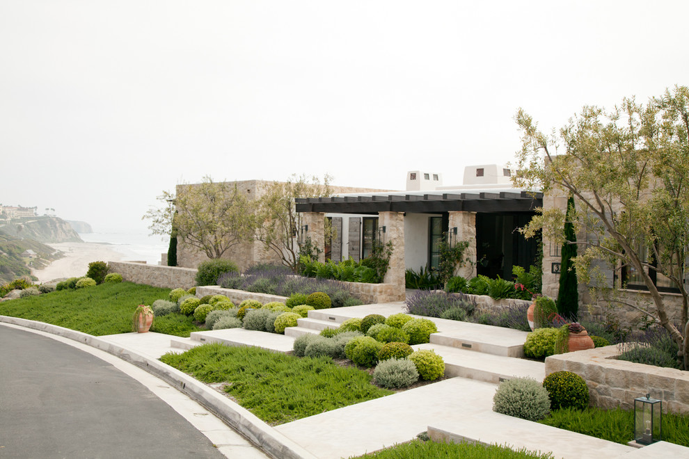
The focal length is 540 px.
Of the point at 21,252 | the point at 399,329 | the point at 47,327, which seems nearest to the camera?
the point at 399,329

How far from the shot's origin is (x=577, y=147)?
7125 mm

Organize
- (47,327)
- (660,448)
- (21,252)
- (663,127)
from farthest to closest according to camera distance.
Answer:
1. (21,252)
2. (47,327)
3. (663,127)
4. (660,448)

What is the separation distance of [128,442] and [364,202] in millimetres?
11793

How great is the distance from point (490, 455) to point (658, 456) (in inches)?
56.1

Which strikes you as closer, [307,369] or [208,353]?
[307,369]

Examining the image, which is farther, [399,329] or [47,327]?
[47,327]

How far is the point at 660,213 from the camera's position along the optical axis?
6.39 metres

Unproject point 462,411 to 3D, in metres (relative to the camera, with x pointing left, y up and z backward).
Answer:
(-1.45, -2.24, -6.60)

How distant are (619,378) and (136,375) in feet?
26.7

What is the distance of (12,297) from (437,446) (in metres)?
26.2

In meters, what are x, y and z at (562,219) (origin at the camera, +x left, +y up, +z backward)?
(-3.08, 0.14, -7.58)

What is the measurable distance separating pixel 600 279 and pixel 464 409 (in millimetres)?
2686

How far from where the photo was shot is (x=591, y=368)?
6.71 metres

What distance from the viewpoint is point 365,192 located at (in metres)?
26.2

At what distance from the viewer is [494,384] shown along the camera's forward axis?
7.88 m

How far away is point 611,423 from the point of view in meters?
5.82

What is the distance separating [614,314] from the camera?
1045 cm

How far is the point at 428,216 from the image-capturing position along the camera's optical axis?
19.4m

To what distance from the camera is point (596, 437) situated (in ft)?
18.6

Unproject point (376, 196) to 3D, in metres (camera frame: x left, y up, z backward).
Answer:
(-1.00, 1.05, -16.97)

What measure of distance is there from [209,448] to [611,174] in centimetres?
591
